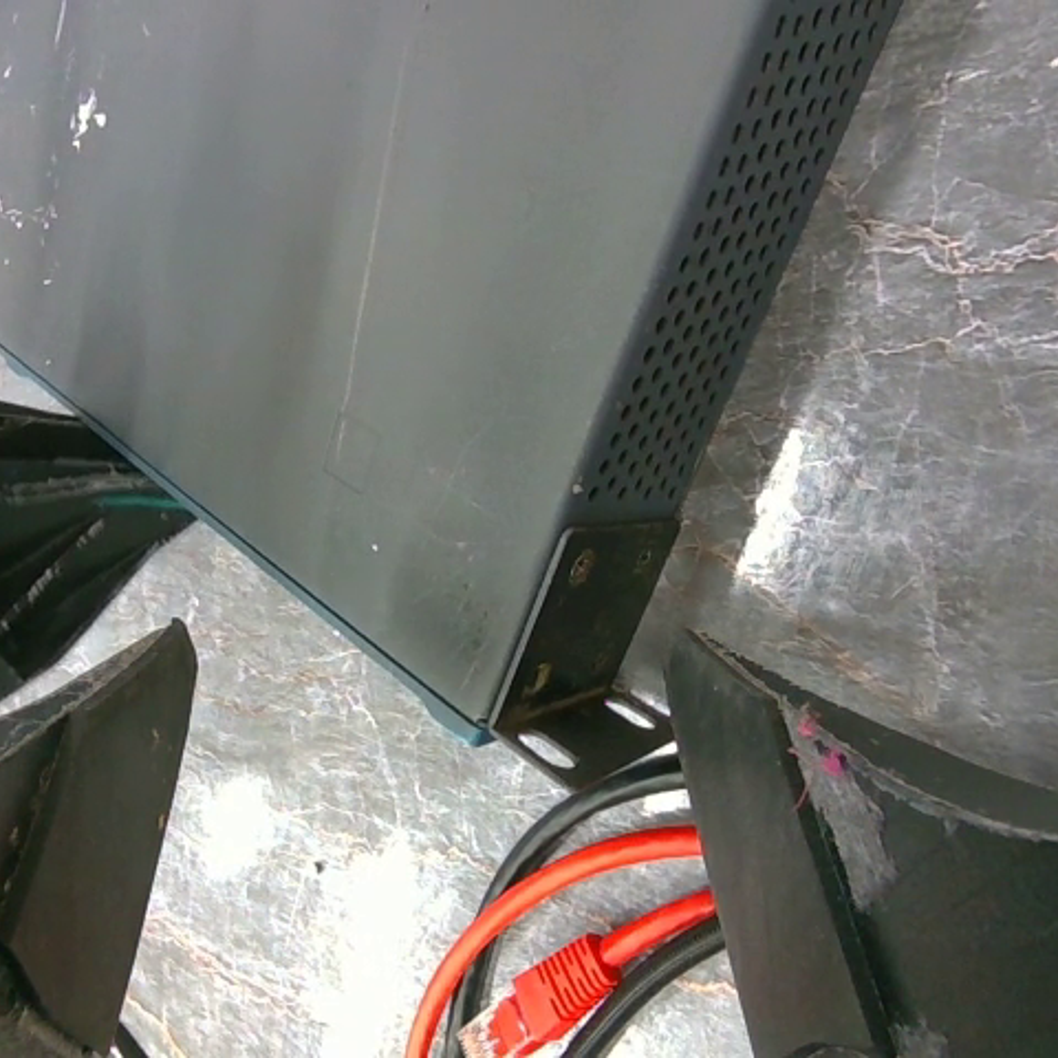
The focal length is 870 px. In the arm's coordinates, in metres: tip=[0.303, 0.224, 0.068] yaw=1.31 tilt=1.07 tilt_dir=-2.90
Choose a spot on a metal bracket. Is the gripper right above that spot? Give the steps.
Metal bracket: at (589, 662)
Spot straight below the gripper: (472, 644)
Gap right in the image ≈ 0.008 m
Gap up in the image ≈ -0.005 m
Image right, in the arm's axes = (cos(yaw), sin(yaw)) = (cos(1.31), sin(1.31)) = (0.258, 0.966)
Image up, in the arm's axes = (-sin(yaw), cos(yaw)) = (-0.966, 0.258)
Move = gap right * image right + gap up * image up = 0.008 * (0.258, 0.966) + (-0.005) * (-0.966, 0.258) = (0.007, 0.006) m
Target = tip + move = (0.303, 0.224) + (0.007, 0.006) = (0.310, 0.230) m
Distance to move = sqrt(0.007^2 + 0.006^2) = 0.009 m
Lined up (within 0.02 m)? 0.009 < 0.02, so yes
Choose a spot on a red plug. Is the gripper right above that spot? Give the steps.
Red plug: at (560, 1006)
Spot straight below the gripper: (472, 644)
Gap right in the image ≈ -0.001 m
Gap up in the image ≈ -0.079 m
Image right, in the arm's axes = (cos(yaw), sin(yaw)) = (cos(1.31), sin(1.31)) = (0.258, 0.966)
Image up, in the arm's axes = (-sin(yaw), cos(yaw)) = (-0.966, 0.258)
Move = gap right * image right + gap up * image up = -0.001 * (0.258, 0.966) + (-0.079) * (-0.966, 0.258) = (0.076, -0.021) m
Target = tip + move = (0.303, 0.224) + (0.076, -0.021) = (0.379, 0.203) m
Distance to move = sqrt(0.076^2 + (-0.021)^2) = 0.079 m
Lined up (within 0.02 m)? 0.079 >= 0.02, so no
